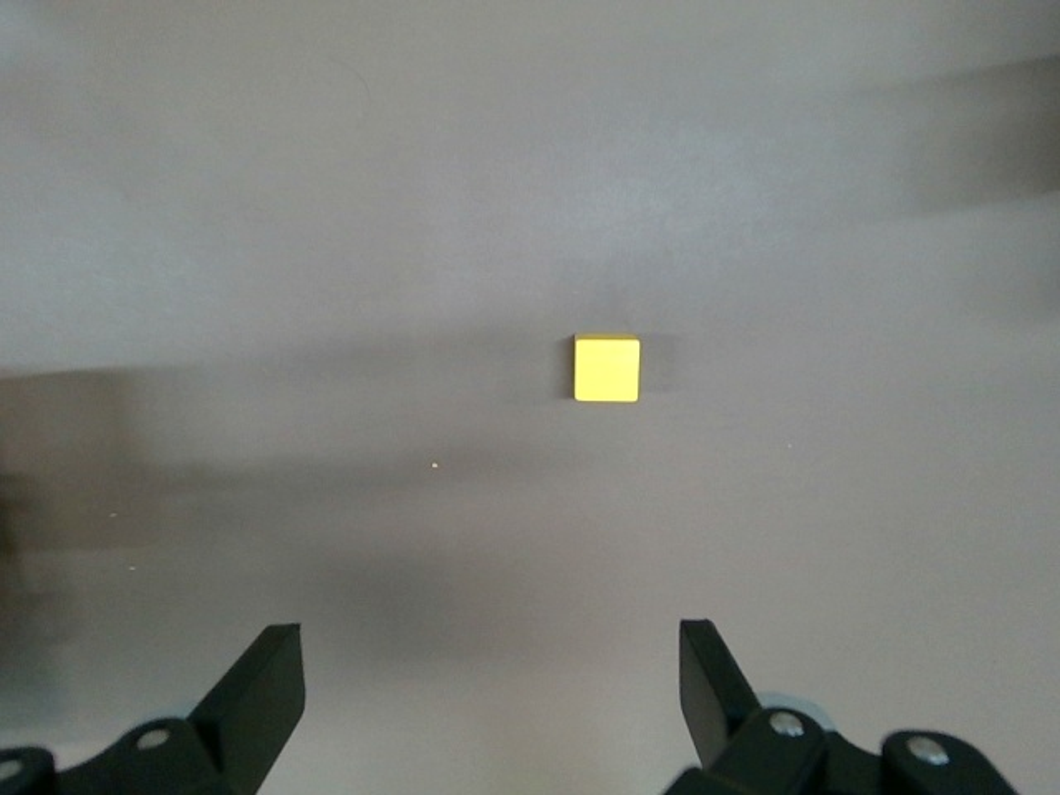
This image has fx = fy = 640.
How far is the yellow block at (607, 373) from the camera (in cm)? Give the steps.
Actual span ≈ 5.3 cm
Endpoints: (607, 335), (607, 401)
Span in pixels = 401 − 335 = 66 px
Depth = focal length × actual span ÷ span in pixels = 640 × 5.3 ÷ 66 = 51.4 cm
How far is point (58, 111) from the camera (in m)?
0.53
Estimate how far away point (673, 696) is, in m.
0.62
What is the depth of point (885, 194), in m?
0.51
